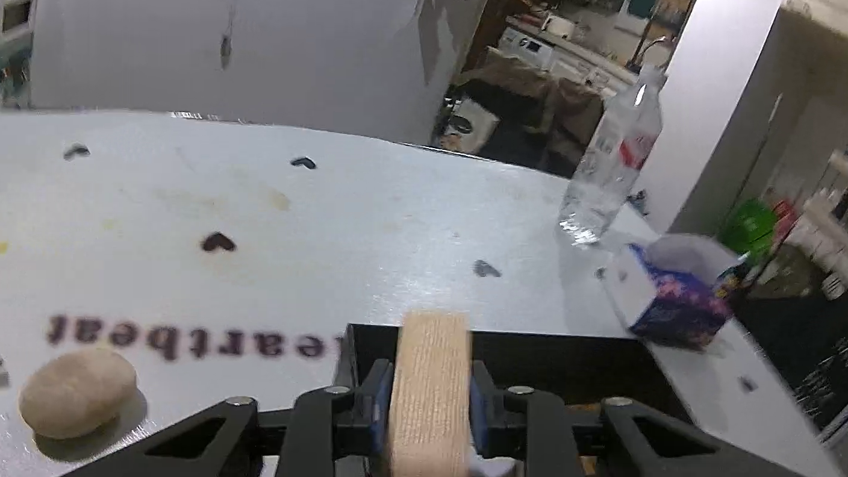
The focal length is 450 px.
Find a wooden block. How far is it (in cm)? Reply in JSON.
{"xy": [429, 439], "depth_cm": 11.0}
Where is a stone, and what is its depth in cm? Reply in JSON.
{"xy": [81, 388], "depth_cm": 16.1}
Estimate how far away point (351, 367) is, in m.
0.18
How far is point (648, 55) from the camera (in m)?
2.05
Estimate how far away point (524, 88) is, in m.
1.06
